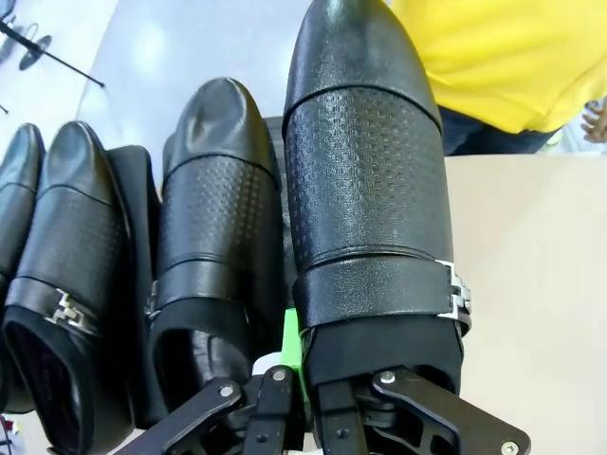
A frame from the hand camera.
Is pixel (591, 258) less than 14 cm from the camera? Return a boolean. False
So how far away from us is pixel (76, 100) in this picture? I need it in centimeters. Leave out the unit. 156.4
Order pixel (275, 247) and pixel (332, 156) by distance to the camera: which is closest? pixel (332, 156)
